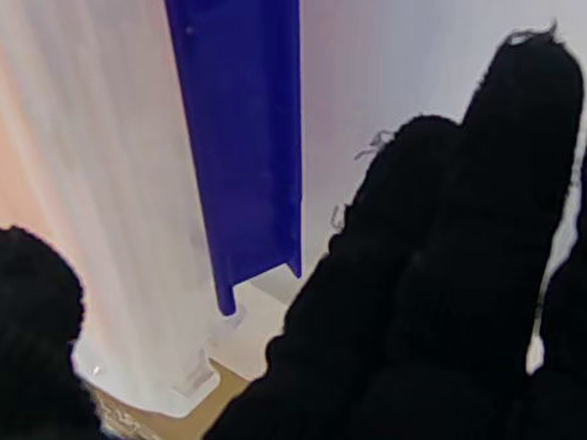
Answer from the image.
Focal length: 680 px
[INFO] distance the surface at (349, 141) to the surface at (449, 370) (metres): 0.103
[INFO] distance camera to the surface at (323, 89) (metres): 0.185
[INFO] farther target (the surface at (362, 118), the surface at (425, 35)): surface at (362, 118)
[INFO] camera proximity the surface at (583, 24) vs the surface at (455, 276): surface at (455, 276)
[INFO] the surface at (449, 370) depth (metres): 0.098
[INFO] estimated depth of the surface at (349, 141) (metres): 0.191
[INFO] est. distance the surface at (583, 24) to the surface at (455, 276) (metres): 0.063
